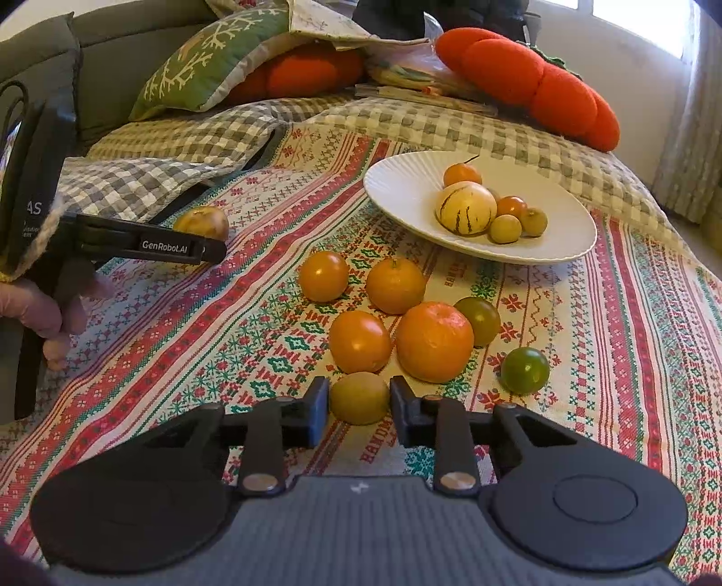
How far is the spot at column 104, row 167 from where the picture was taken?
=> About 32.0 centimetres
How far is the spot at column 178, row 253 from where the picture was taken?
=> About 18.4 centimetres
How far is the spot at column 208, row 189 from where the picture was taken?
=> About 35.9 centimetres
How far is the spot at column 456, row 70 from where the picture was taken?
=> About 45.3 centimetres
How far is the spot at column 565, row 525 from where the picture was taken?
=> About 3.8 centimetres
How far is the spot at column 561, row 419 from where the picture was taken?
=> About 15.8 centimetres
